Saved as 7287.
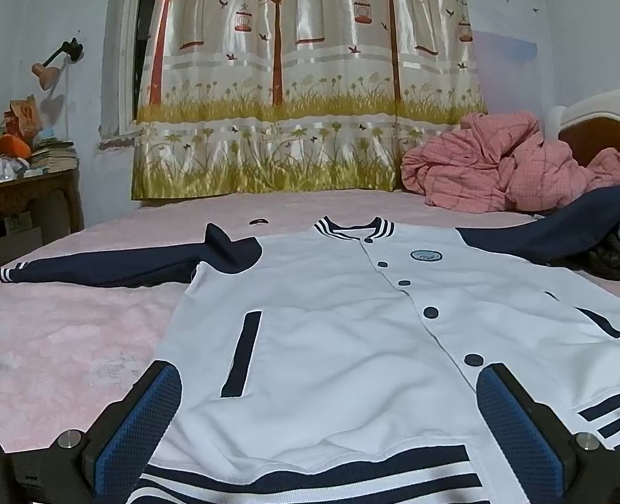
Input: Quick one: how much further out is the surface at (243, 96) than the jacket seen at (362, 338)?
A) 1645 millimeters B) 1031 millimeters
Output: B
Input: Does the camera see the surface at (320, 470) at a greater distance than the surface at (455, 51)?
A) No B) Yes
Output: A
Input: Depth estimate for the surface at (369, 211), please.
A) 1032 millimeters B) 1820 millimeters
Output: A
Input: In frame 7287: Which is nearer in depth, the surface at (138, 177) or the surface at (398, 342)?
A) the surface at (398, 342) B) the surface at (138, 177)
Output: A
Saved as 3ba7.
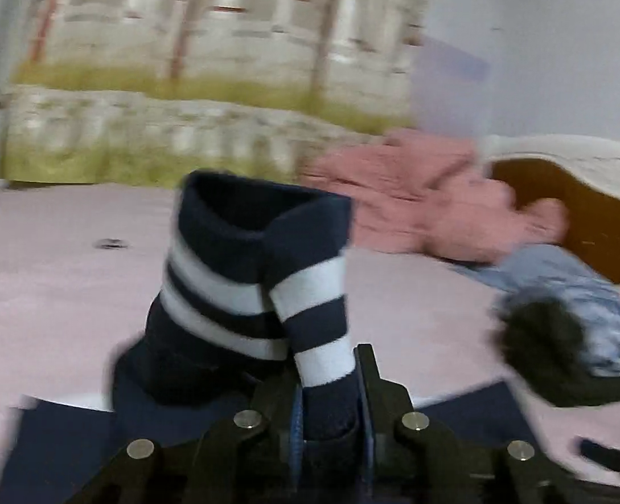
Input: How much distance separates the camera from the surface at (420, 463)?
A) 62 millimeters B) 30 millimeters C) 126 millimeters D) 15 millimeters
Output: A
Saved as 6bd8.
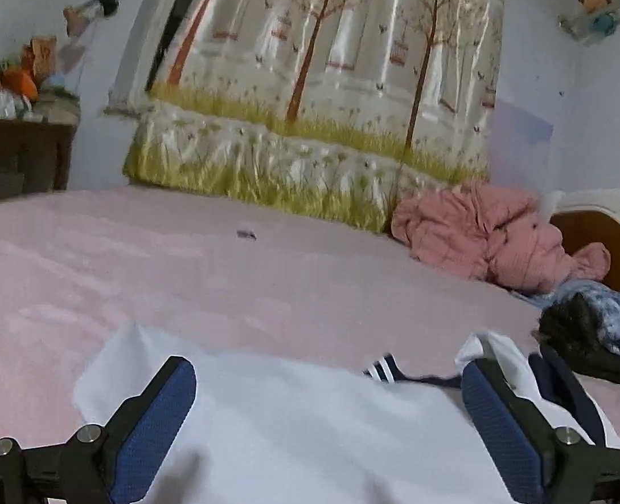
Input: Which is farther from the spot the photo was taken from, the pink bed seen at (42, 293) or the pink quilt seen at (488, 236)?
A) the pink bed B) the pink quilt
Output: B
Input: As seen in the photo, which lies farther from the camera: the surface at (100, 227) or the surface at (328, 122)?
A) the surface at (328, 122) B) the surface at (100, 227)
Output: A
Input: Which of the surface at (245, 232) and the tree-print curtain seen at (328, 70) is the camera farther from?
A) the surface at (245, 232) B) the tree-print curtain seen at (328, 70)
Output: B
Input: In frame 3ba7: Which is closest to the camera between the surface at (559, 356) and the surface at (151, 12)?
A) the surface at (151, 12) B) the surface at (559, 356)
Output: B
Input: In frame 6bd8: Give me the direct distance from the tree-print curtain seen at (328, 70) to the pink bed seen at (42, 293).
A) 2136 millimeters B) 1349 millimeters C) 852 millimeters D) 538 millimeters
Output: B
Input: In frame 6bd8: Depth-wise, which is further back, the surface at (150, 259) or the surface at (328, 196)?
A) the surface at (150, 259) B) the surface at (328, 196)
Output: B
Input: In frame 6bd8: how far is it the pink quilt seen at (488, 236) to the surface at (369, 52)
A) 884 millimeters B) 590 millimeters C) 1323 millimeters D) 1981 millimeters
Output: A
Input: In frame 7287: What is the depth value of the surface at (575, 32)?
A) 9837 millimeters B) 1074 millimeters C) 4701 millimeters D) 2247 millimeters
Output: B
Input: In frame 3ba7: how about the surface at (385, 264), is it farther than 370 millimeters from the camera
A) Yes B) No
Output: A
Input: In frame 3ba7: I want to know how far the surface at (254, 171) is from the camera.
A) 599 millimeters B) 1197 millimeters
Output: B
